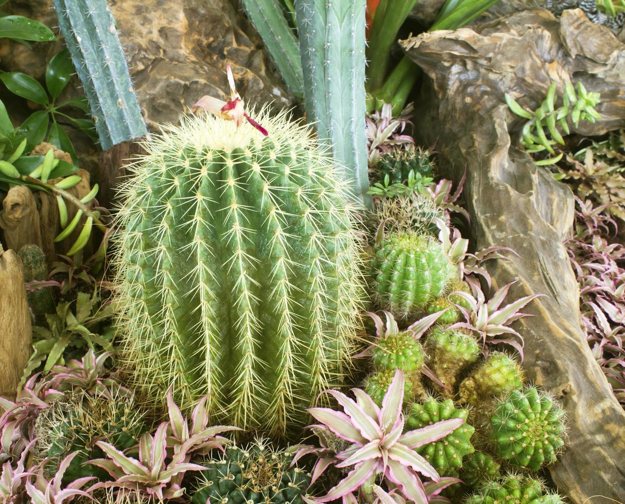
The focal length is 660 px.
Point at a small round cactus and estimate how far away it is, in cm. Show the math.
Pixel: (86, 430)
Opposite edges: (34, 448), (143, 412)
Size in the image = sqrt((143 - 34)^2 + (448 - 412)^2) = 115 px
True size: about 10.0 cm
Depth = focal length * true size / size in the image = 660 * 10.0 / 115 = 57.4 cm
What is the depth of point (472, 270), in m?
0.769
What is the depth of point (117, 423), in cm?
57.0
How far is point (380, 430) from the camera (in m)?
0.534
